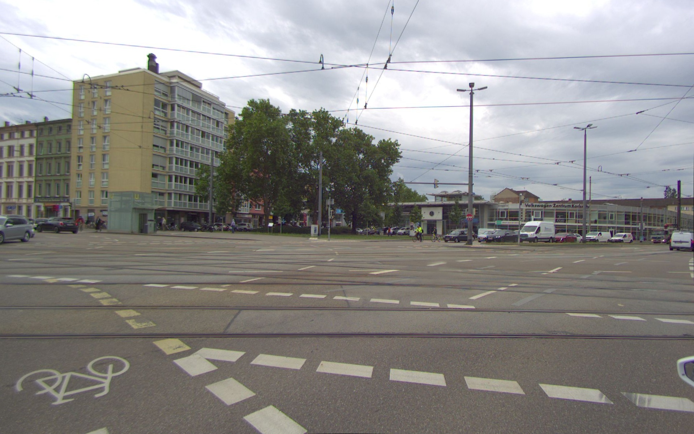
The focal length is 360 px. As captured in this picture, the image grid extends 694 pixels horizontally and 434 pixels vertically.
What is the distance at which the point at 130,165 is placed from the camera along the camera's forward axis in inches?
2067

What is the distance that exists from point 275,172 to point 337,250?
3691 cm

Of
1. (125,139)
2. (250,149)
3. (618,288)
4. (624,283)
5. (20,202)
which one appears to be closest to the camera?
(618,288)

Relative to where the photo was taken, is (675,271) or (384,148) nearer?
(675,271)

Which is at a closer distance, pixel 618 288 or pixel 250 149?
pixel 618 288

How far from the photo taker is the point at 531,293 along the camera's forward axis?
7368 mm

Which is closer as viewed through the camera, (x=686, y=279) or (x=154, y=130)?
(x=686, y=279)

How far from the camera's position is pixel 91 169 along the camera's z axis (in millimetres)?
55409

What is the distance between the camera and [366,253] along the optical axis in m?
16.5

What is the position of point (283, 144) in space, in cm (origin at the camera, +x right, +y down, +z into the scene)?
(-963, -1044, 5150)

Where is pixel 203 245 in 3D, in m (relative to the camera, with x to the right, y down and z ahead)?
(-7.81, 1.34, 19.02)

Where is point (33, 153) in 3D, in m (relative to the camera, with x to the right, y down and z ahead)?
(-53.82, -10.87, 60.56)

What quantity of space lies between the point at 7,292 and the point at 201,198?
59.2 m

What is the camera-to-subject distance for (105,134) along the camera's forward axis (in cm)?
5494

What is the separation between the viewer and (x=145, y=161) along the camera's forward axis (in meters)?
52.9

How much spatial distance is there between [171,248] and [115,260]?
5.48m

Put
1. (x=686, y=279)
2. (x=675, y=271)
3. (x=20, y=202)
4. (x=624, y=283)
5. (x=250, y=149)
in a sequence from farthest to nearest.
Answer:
(x=20, y=202) > (x=250, y=149) > (x=675, y=271) > (x=686, y=279) > (x=624, y=283)

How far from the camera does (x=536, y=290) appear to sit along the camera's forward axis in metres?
7.65

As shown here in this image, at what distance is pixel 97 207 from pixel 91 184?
3.69 meters

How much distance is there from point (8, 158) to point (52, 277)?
77.3 metres

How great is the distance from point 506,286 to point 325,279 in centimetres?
420

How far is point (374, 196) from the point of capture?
210 ft

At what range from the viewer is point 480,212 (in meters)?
79.4
